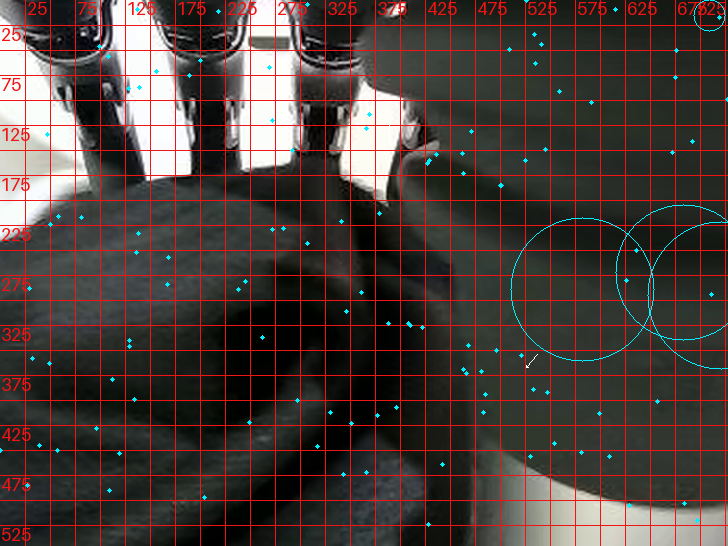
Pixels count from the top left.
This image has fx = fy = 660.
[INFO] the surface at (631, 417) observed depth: 5.8 cm
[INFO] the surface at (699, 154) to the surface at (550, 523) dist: 3.6 cm
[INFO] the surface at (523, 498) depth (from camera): 6.6 cm
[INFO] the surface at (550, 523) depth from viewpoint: 6.5 cm
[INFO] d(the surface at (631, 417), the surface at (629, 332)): 0.9 cm
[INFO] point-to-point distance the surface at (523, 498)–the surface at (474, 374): 1.3 cm
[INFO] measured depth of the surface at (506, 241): 5.5 cm
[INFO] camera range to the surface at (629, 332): 5.4 cm
